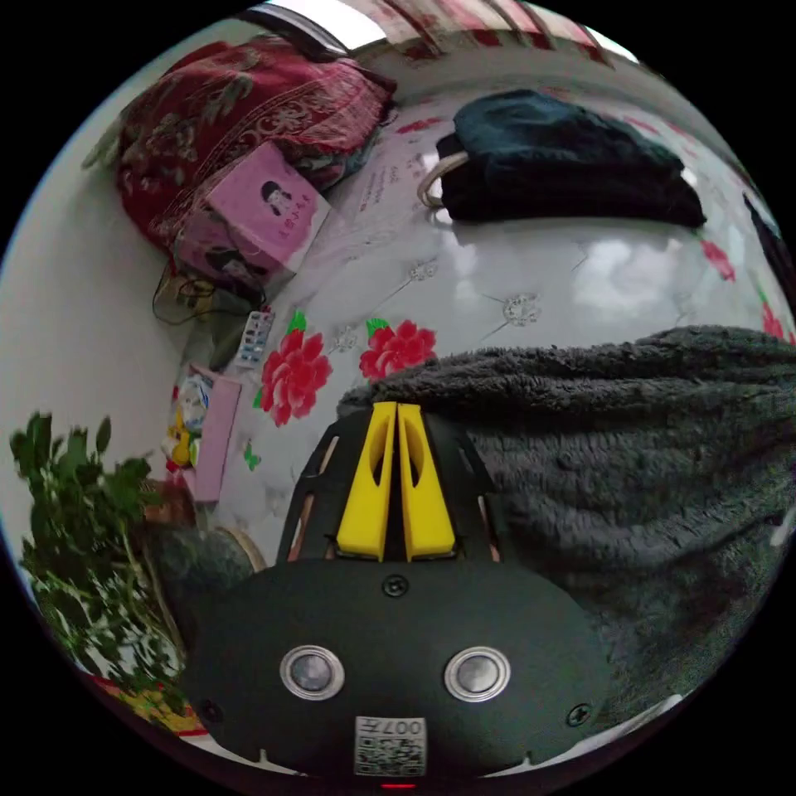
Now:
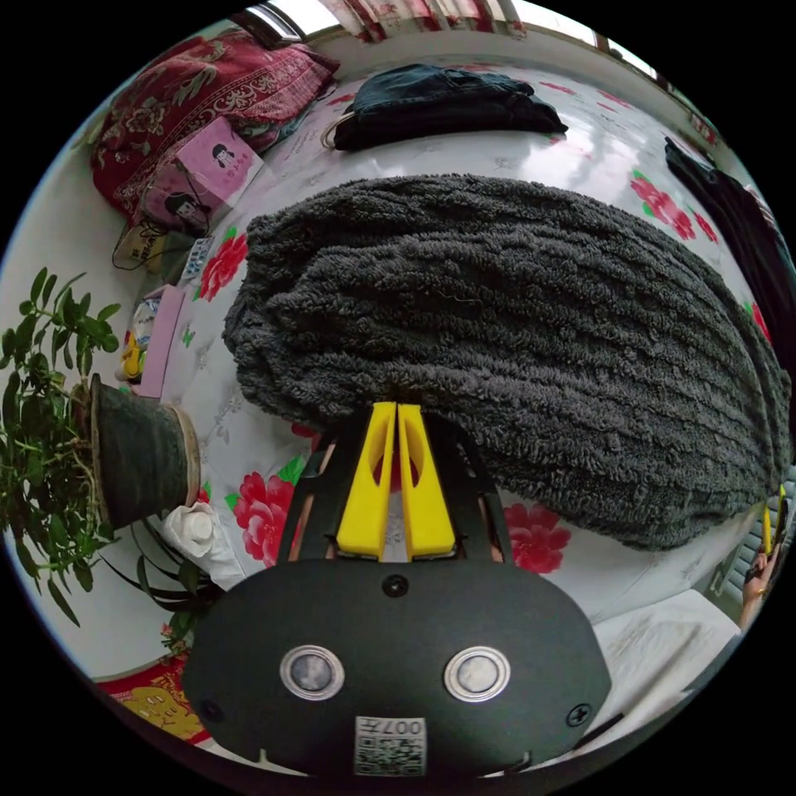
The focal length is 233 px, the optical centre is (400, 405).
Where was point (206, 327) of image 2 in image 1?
[276, 464]
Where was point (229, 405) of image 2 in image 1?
hidden
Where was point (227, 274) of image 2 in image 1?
[300, 398]
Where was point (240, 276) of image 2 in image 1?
[321, 417]
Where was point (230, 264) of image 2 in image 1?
[302, 382]
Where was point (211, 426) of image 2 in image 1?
hidden
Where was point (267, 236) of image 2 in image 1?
moved
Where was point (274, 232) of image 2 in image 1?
moved
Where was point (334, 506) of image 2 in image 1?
on the gripper
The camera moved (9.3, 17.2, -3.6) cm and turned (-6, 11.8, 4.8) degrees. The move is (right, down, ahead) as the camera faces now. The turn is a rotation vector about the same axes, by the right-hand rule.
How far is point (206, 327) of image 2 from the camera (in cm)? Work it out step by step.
Same point in image 1: (276, 464)
Lens distortion: too large to triangulate
Depth ≈ 25.5 cm
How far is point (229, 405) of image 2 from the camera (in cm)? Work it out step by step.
Same point in image 1: hidden, so can't triangulate
Depth ≈ 22.7 cm
